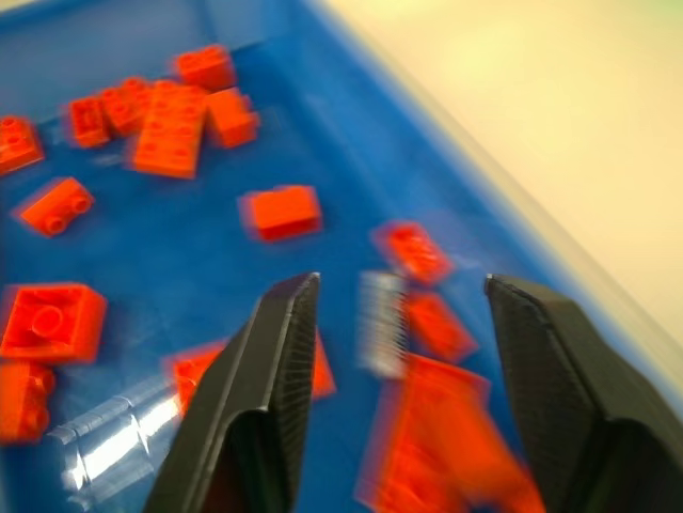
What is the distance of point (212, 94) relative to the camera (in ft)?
0.837

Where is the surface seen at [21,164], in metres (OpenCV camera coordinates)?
(-0.188, -0.055, 0.248)

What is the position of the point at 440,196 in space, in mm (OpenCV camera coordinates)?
(45, -26, 184)

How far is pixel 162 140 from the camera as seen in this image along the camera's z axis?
0.241m

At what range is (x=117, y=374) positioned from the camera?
18.7cm

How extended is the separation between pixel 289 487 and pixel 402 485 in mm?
96

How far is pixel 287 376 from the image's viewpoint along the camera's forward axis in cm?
6.7

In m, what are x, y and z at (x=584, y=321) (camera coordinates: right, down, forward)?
(0.042, 0.011, 0.071)

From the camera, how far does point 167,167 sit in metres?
0.233

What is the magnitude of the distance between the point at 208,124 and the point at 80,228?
0.309 ft

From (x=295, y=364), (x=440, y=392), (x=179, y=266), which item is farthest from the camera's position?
(x=179, y=266)

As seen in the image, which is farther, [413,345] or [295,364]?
[413,345]

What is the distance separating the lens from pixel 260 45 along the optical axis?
0.284 m

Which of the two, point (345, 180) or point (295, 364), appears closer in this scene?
point (295, 364)

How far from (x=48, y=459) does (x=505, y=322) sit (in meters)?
0.187

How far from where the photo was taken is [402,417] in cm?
16.0

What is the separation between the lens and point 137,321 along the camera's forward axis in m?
0.199

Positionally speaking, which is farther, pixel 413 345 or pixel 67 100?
pixel 67 100

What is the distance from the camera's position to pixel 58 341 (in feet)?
0.596

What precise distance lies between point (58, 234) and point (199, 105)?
0.108 meters

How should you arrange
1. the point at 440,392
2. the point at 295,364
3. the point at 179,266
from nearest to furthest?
the point at 295,364
the point at 440,392
the point at 179,266

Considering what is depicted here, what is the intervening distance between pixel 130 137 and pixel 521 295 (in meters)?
0.249

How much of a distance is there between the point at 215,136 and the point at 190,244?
74mm
